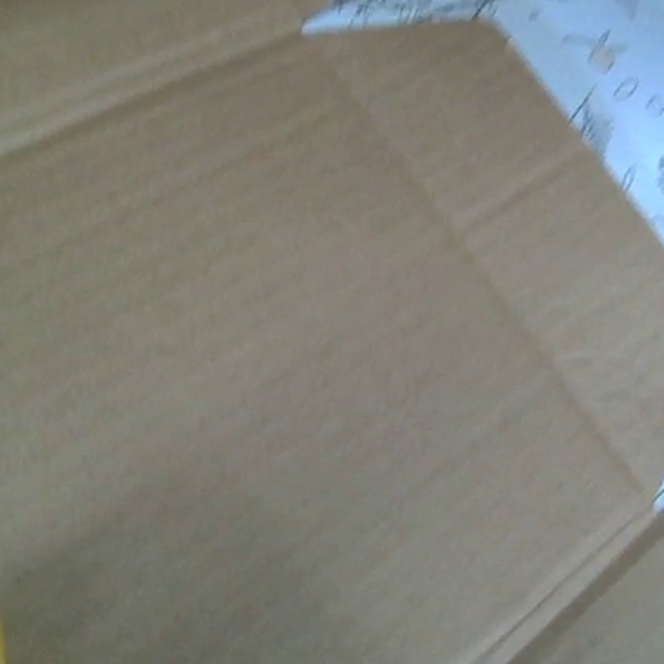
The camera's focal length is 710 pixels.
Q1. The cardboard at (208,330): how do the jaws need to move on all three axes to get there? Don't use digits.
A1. Left by three centimetres / up by one centimetre / forward by eight centimetres

